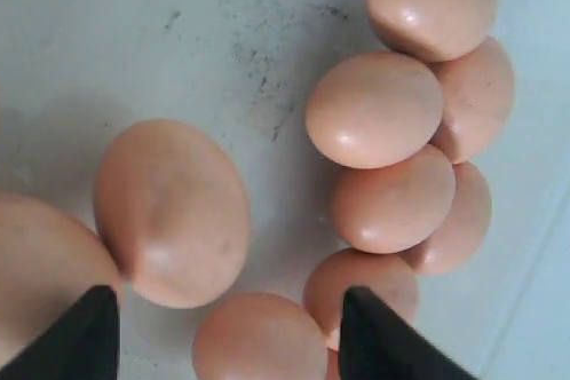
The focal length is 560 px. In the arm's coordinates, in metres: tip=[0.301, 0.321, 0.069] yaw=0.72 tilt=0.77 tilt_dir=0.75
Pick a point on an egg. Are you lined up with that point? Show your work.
Egg: at (259, 354)
Where the gripper would land if lowered vertically: (124, 256)
Gap right in the image ≈ 0.046 m
Gap up in the image ≈ -0.048 m
Image right, in the arm's axes = (cos(yaw), sin(yaw)) = (cos(0.72), sin(0.72)) = (0.752, 0.659)
Image up, in the arm's axes = (-sin(yaw), cos(yaw)) = (-0.659, 0.752)
Move = gap right × image right + gap up × image up = 0.046 × (0.752, 0.659) + (-0.048) × (-0.659, 0.752) = (0.066, -0.006) m
Target = tip + move = (0.301, 0.321) + (0.066, -0.006) = (0.367, 0.315) m
Distance to move = √(0.066² + (-0.006)²) = 0.066 m
Lined up (within 0.02 m)? 0.066 ≥ 0.02, so no
